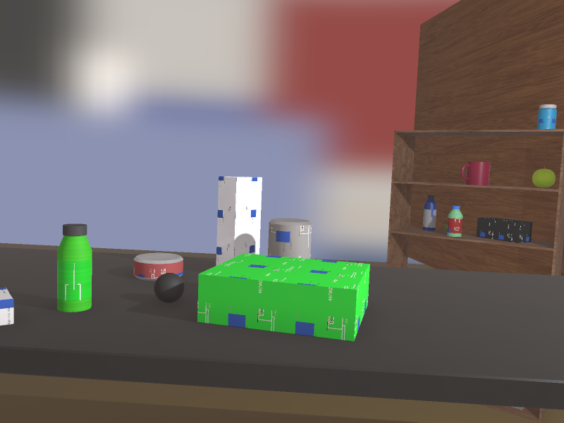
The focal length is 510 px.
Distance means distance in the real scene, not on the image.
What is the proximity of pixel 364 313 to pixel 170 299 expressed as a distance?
10.68 inches

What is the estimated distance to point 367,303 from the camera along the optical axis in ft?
2.489

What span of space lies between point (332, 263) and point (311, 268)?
2.35 inches

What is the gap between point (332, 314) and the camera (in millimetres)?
600

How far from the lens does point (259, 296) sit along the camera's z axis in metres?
0.622

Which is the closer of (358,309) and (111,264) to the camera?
(358,309)

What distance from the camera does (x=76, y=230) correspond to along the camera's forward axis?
666mm

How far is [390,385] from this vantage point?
515 mm

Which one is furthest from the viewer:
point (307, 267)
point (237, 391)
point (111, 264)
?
point (237, 391)

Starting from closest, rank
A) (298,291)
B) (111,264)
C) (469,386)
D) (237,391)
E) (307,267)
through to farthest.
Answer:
(469,386)
(298,291)
(307,267)
(111,264)
(237,391)

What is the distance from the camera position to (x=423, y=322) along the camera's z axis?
2.247ft

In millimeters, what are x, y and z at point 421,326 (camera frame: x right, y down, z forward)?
(182, 151, 665)

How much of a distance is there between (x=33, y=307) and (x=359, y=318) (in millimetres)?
432

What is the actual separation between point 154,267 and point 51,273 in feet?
0.629

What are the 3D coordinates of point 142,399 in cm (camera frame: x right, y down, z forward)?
(-54.3, 72.9, 197.7)

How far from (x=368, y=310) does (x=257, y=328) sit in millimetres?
188

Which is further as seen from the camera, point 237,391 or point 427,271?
point 237,391

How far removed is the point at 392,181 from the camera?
2213mm

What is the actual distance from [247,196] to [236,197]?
0.036 m

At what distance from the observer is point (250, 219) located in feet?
3.124

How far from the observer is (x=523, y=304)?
31.76 inches

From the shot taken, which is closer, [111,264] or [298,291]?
[298,291]

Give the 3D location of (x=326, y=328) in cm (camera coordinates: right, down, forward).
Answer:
(5.3, 13.8, 60.3)
